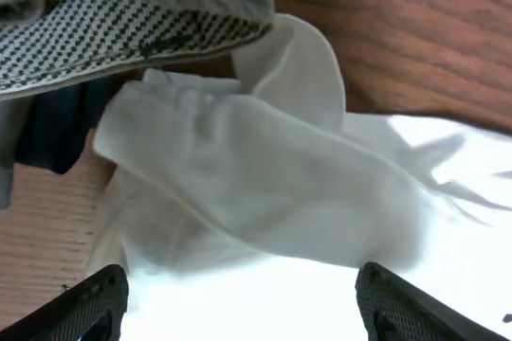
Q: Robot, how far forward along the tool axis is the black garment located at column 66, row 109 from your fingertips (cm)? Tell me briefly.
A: Close to 1.1 cm.
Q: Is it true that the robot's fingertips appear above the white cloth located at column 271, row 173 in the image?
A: Nope.
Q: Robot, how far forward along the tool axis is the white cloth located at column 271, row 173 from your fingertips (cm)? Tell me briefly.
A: Close to 4.1 cm.
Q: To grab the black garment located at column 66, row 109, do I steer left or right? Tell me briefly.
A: Left!
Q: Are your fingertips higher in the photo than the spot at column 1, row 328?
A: Yep.
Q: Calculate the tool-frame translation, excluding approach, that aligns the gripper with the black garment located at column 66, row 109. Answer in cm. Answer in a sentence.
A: You'd move 4.7 cm to the left and 5.1 cm up.
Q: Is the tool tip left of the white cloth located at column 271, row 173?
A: yep
